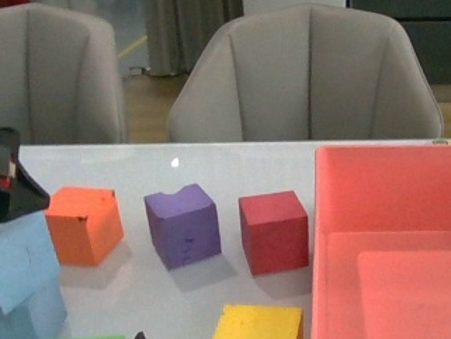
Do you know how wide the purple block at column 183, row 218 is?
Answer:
Best guess: 2.8 in.
